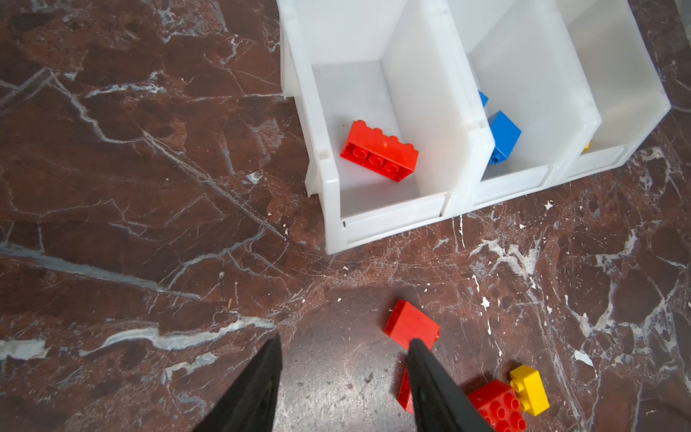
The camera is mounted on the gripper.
(1) Looking down the gripper's axis, how far ahead of the tips is the six-stud yellow brick?
Solution: 7.2 cm.
(2) Where does the red lego at <378, 152> lie vertically with respect to the gripper's line of approach, according to the wrist camera?
Solution: Up: 4.0 cm.
(3) in gripper frame, up/down to the six-stud yellow brick?
Solution: Down: 14.3 cm.
(4) What translation, sideways and vertical only, points the jaws at the white container at <375, 65>?
Solution: Right: 3.7 cm, up: 10.5 cm.
